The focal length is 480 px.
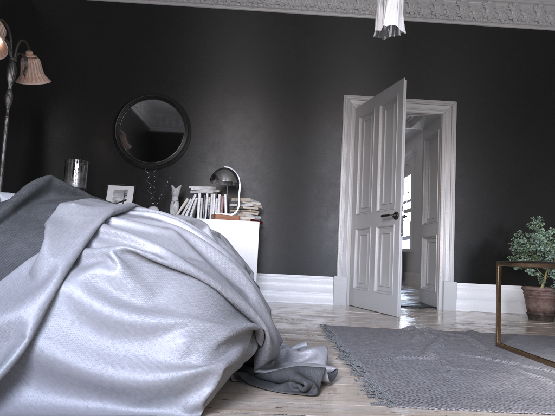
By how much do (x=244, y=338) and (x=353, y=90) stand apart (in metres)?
4.67

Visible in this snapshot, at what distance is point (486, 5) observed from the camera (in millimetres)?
5942

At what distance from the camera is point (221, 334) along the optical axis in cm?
161

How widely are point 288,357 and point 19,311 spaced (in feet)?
4.01

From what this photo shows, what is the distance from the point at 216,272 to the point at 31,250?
64 cm

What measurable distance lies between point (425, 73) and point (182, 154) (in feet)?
10.3

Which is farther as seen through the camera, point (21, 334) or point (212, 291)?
point (212, 291)

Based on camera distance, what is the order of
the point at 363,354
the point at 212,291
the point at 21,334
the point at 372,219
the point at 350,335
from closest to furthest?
1. the point at 21,334
2. the point at 212,291
3. the point at 363,354
4. the point at 350,335
5. the point at 372,219

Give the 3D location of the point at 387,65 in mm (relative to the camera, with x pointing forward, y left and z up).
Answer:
(5909, -1349, 1874)

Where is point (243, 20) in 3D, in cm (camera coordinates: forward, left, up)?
(589, 42, 242)

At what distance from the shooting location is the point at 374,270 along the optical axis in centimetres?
511

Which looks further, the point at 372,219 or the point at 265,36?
the point at 265,36

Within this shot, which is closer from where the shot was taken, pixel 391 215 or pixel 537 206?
pixel 391 215

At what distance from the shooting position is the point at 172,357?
1.51m

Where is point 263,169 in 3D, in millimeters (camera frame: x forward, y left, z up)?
(5746, 172, 572)

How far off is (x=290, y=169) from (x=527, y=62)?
3256 millimetres

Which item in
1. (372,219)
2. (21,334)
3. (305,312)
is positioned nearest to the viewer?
(21,334)

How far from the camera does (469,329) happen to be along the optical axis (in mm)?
4014

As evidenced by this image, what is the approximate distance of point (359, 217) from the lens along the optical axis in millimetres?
5541

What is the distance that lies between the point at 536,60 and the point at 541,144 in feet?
3.49

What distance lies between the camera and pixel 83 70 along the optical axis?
5770 millimetres

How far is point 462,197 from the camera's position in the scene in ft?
19.1

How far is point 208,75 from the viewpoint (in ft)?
19.1
